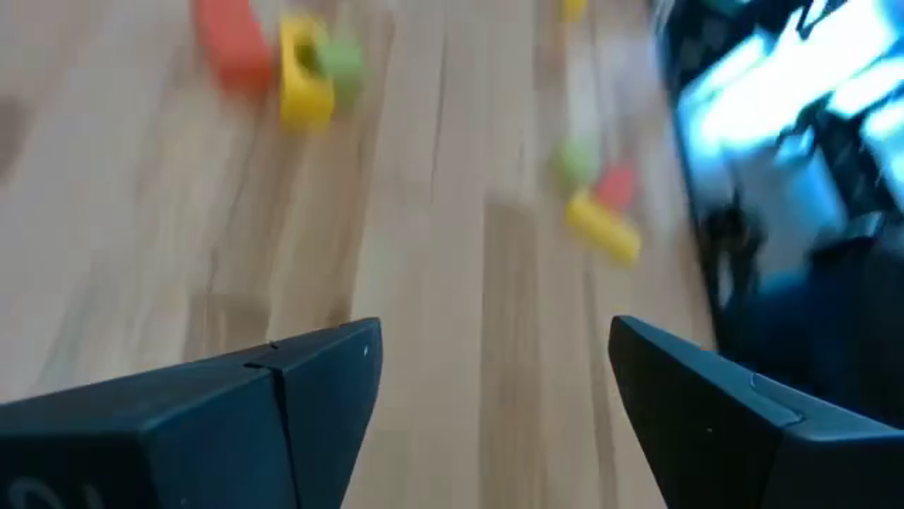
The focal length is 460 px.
Prompt: For grasp planning: is the width of the yellow block at <598, 224> more than 4.3 centimeters? Reply YES or NO.
Response: NO

Prompt: I need the red block at <230, 37> at the yellow block at <598, 224>. Do I move it left or right in the picture?
Response: right

Prompt: On screen, is the red block at <230, 37> positioned down or up compared with the yellow block at <598, 224>?
Response: up

